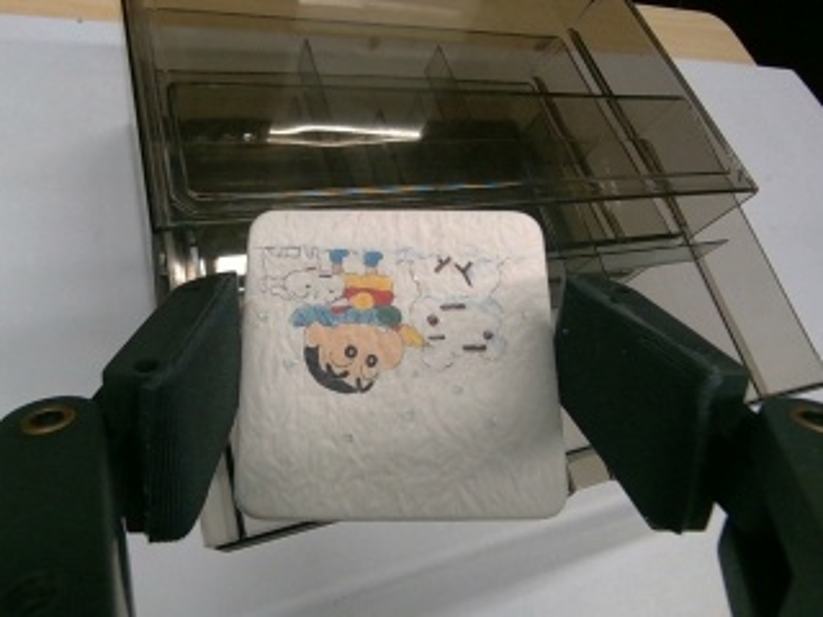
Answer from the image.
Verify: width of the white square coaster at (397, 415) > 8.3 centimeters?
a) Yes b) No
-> b) No
